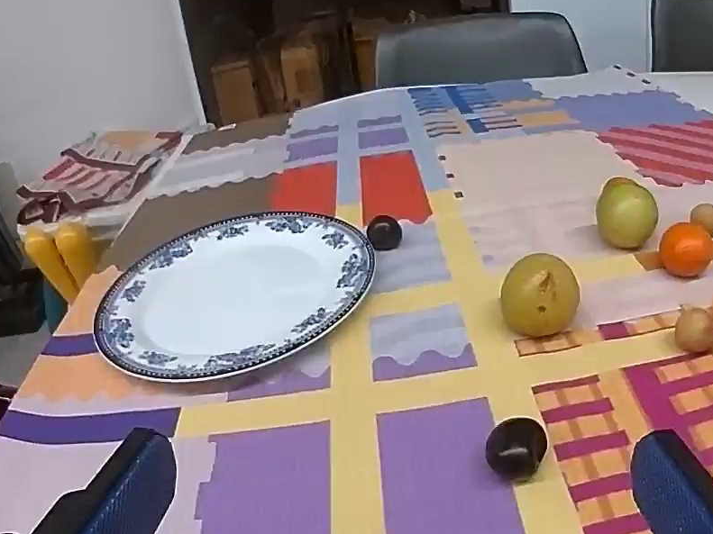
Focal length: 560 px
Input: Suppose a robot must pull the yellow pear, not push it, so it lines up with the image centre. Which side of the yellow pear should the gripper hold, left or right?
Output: left
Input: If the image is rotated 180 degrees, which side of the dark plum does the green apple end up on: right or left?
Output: left
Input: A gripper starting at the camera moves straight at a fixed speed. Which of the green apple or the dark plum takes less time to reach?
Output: the dark plum
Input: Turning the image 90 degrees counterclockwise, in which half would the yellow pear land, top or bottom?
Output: top
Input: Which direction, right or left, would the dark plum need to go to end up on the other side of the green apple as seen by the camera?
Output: right
